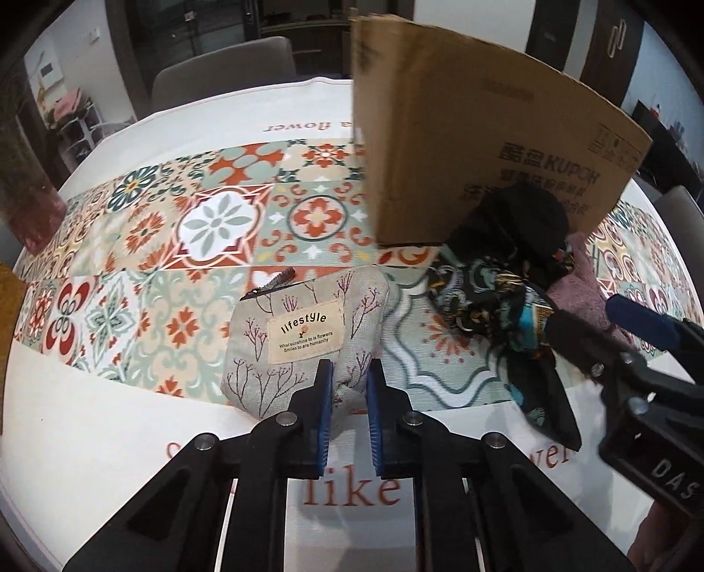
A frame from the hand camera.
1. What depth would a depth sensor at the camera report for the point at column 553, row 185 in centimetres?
13.7 centimeters
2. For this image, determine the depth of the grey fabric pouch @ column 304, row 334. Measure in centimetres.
13.8 centimeters
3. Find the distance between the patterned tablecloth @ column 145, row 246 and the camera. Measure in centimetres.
20.3 centimeters
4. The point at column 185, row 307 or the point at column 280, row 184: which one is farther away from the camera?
the point at column 280, row 184
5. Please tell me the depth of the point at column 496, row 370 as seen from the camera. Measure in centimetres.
15.5 centimeters
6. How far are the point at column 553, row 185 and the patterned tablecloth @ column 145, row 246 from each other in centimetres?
34.7 centimeters
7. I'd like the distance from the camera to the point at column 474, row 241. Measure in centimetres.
16.1 centimeters
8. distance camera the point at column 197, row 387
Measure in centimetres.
14.8 centimeters
